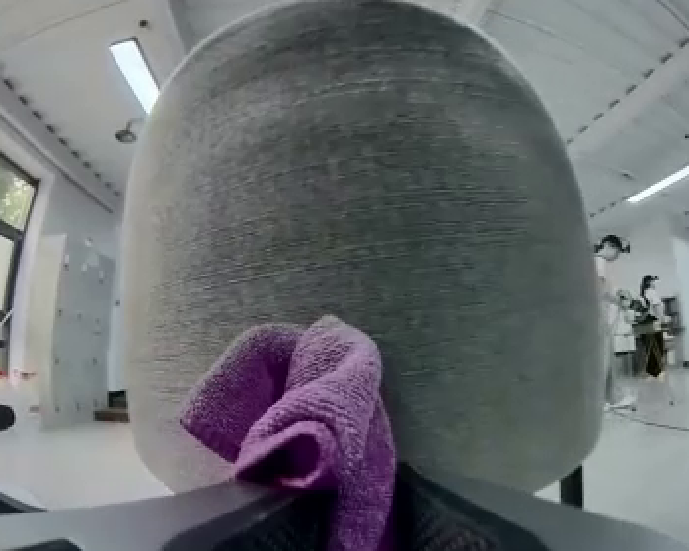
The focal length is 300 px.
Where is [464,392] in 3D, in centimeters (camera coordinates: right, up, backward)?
(5.8, -5.5, -12.9)

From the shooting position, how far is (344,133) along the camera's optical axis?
0.434 feet

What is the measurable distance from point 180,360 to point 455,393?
14.9 cm

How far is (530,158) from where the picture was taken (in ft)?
0.462

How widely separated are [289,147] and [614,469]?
1876 mm

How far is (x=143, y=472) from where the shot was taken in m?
1.471

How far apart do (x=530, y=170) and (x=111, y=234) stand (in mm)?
5169

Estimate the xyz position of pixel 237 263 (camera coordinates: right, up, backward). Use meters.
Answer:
(-0.052, 0.006, -0.143)

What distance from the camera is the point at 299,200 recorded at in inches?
5.29

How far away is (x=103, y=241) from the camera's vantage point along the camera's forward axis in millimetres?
3684

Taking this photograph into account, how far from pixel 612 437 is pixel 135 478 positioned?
3.054m

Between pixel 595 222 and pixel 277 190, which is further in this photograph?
pixel 595 222

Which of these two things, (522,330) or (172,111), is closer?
(522,330)

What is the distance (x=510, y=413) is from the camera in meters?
0.132

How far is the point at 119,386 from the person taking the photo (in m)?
3.178

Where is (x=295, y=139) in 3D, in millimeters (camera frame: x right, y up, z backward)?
(-23, 63, -135)

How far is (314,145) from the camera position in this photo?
0.134 m

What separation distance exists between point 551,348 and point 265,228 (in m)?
0.160

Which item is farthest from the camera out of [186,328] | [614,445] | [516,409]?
[614,445]

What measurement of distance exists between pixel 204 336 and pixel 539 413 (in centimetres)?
18.9

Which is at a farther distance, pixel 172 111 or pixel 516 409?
pixel 172 111

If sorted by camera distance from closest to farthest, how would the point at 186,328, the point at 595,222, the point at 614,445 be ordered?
the point at 186,328 < the point at 614,445 < the point at 595,222

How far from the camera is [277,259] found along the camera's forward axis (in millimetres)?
137
